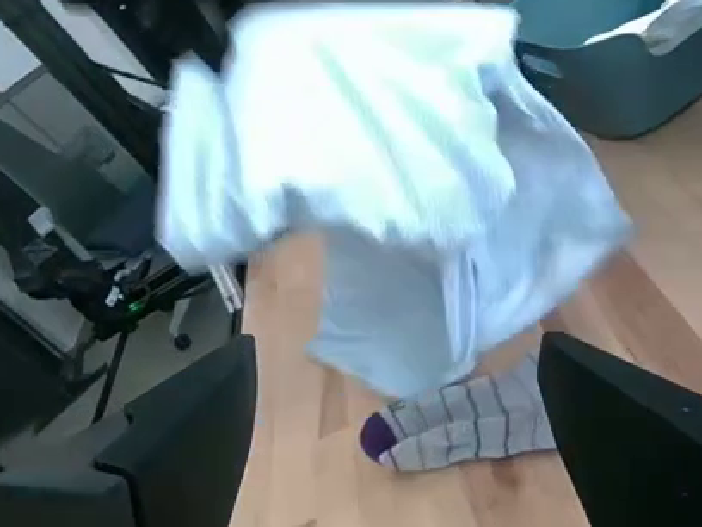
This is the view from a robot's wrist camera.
To aim the arm at the striped sock, jog it 7.8 centimetres right and 20.2 centimetres down.
Measured along the approach axis, the fingertips are short of the striped sock by 24.7 centimetres.
